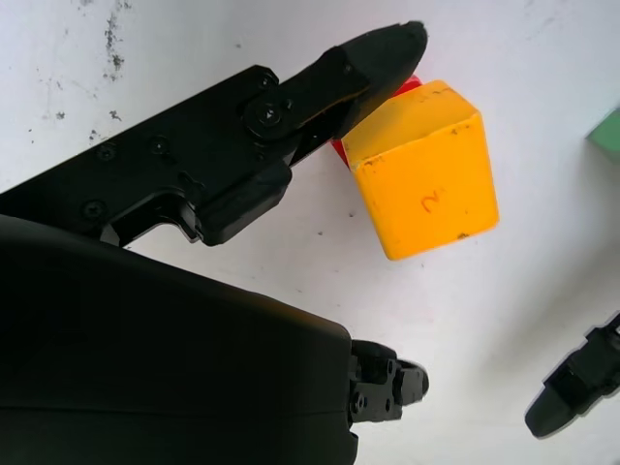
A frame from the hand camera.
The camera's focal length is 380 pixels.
lens-to-pixel (407, 199) distance: 5.5 inches
range to pixel (501, 434): 17.3 inches
range to pixel (506, 229): 10.5 inches
viewer distance to pixel (442, 143): 5.0 inches
farther-by pixel (513, 428) vs pixel (541, 175): 7.4 inches
Distance (pixel (513, 428), pixel (356, 155)): 17.5 inches
pixel (356, 155) observed depth: 5.3 inches
pixel (506, 229) distance from pixel (442, 143): 6.7 inches
